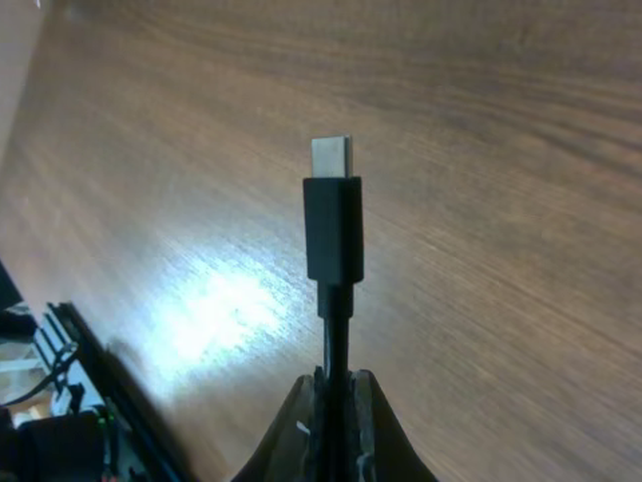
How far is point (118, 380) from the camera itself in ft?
1.391

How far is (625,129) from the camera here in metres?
0.199

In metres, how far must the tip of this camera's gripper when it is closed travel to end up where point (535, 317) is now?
0.157

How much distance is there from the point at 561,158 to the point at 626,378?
105 mm

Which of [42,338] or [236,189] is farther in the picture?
[42,338]

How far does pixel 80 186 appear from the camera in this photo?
0.533 meters

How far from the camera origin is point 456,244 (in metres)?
0.240

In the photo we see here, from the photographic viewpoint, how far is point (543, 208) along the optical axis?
0.215 meters

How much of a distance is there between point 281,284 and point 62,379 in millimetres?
287

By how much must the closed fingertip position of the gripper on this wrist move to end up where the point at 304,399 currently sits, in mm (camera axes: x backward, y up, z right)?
(17, 6, -3)

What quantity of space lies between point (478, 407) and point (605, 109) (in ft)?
0.523

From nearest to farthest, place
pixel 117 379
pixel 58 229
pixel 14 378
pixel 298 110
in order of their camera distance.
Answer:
1. pixel 298 110
2. pixel 117 379
3. pixel 58 229
4. pixel 14 378

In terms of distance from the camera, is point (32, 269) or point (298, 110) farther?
point (32, 269)

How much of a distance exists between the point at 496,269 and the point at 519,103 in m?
0.089

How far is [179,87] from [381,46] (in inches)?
9.06

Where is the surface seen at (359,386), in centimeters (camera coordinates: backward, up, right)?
(-8.4, -2.8, 0.7)

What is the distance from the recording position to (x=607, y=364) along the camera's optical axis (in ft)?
0.626

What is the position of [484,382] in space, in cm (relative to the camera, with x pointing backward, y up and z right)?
(-22.1, -7.2, 8.4)

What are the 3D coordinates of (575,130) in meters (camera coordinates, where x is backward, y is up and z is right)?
(-0.211, 0.054, 0.125)

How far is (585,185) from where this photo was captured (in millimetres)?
206

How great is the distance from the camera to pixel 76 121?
0.567 metres

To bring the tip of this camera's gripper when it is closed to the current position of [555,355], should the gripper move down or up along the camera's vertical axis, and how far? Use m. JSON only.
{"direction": "down", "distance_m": 0.020}

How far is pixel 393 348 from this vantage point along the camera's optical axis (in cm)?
25.4

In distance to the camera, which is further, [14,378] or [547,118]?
[14,378]

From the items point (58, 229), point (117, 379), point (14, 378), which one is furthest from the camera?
point (14, 378)

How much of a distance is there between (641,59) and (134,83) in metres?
0.468

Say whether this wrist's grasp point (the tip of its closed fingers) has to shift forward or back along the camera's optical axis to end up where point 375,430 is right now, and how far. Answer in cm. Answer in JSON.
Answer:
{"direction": "back", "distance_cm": 2.7}
